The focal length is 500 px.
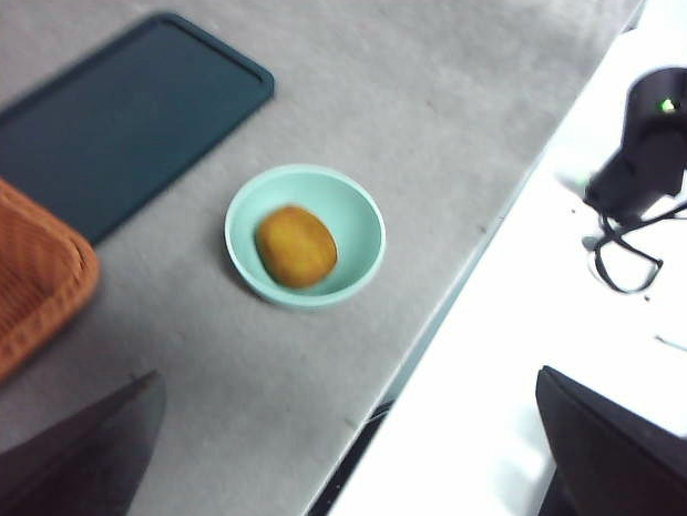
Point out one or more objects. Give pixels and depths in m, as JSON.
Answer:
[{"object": "mint-teal bowl", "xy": [363, 211], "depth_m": 0.417}, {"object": "orange-brown fruit", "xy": [297, 245], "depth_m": 0.387}, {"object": "plate", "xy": [123, 115], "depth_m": 0.473}]

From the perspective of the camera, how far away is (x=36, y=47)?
0.505 meters

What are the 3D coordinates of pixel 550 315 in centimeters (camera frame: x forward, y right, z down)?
(43.9, 18.1, 5.1)

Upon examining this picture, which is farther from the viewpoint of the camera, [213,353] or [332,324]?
[332,324]

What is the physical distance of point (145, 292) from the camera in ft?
1.303

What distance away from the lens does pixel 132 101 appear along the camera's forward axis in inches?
19.01

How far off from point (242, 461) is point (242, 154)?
271 millimetres

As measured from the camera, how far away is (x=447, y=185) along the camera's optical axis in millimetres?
494

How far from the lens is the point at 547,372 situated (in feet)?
0.382

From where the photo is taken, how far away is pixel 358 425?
371mm

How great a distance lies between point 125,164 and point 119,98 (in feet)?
0.264

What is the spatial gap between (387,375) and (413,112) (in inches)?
11.41

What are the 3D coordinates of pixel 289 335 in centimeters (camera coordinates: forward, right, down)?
(39.8, -4.2, 6.1)

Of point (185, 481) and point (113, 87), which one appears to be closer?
point (185, 481)

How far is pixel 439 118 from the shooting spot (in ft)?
1.766

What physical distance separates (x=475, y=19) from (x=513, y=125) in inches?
6.95

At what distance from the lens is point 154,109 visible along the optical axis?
18.98 inches

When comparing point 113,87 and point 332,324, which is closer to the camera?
point 332,324
